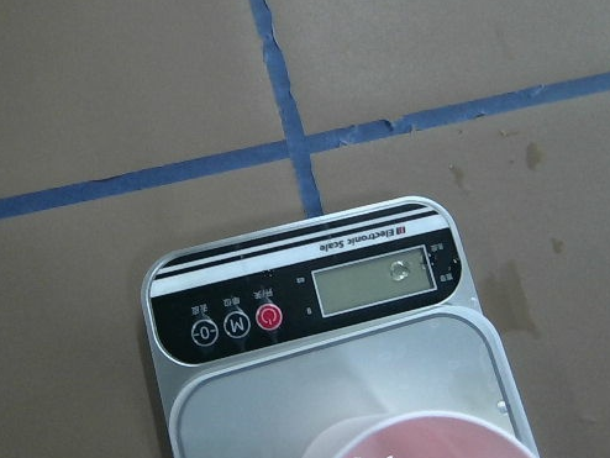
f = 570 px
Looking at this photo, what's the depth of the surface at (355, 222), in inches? 10.6 in
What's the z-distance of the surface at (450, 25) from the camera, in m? 0.314 m
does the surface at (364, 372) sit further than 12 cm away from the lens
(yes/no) Yes
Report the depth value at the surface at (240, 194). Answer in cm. 28.7 cm
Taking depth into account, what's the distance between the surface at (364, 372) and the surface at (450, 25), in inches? 7.5 in
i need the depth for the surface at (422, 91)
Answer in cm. 30.6 cm
